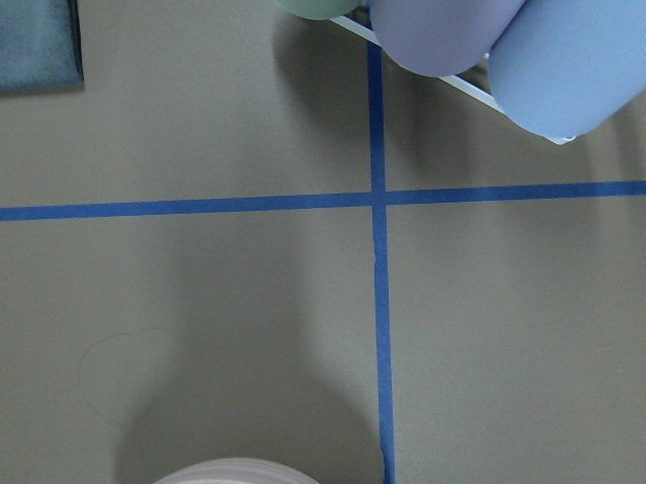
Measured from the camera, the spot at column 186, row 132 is 0.345m away.
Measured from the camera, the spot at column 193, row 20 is 0.343m away.
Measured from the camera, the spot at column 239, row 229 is 0.344m away.
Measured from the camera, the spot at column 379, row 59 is 0.335m away.
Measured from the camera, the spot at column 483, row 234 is 0.332m away.
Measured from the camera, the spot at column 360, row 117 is 0.336m away.
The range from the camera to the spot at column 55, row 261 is 0.353m.
